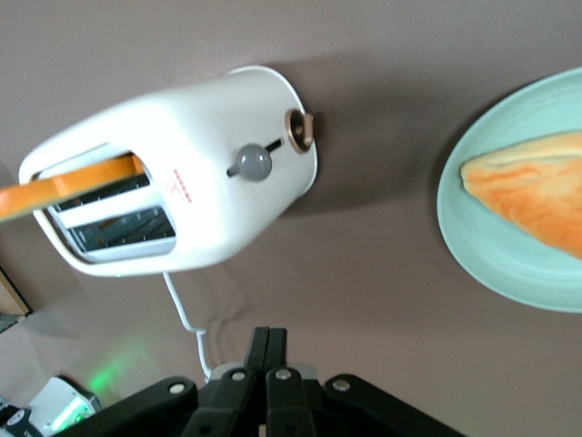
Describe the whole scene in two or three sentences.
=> A white toaster lies in view on a plain greyish-brown surface, with a slice of bread sticking out of one of its slots. To the right is a plate holding a piece of bread, and a black gripper reaches in from the bottom edge. At the lower left, a white and black device gives off a green glow.
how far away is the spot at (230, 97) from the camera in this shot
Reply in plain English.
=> 9.8in or so.
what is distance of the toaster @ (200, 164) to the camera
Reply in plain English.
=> It's about 8.4in away.
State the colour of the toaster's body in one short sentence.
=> The toaster's body is white.
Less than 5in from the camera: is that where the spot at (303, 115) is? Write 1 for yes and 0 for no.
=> 0
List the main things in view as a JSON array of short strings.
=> ["toaster", "slice of bread in the toaster", "plate", "piece of bread on the plate", "white cord", "black gripper", "device with a green light"]
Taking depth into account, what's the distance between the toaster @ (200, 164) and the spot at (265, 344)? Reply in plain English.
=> Looks like 4.9in.
